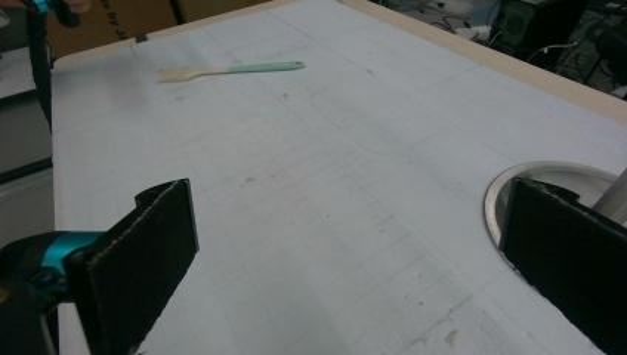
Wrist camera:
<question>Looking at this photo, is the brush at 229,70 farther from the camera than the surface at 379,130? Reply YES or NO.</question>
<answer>YES</answer>
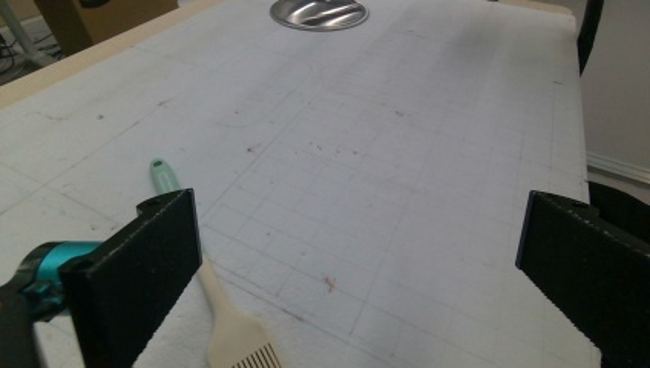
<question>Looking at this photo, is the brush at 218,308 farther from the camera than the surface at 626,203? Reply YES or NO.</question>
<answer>NO</answer>
